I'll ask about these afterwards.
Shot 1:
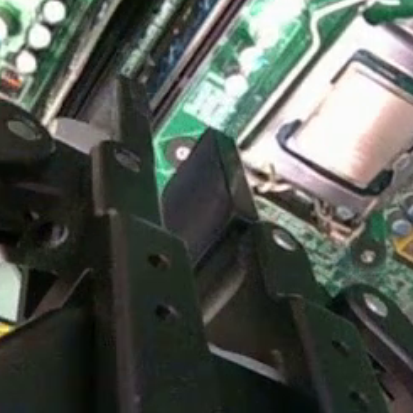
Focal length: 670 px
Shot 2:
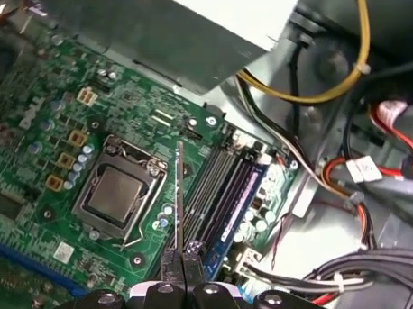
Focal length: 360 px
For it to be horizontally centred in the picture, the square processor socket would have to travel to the right.
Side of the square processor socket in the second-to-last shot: right.
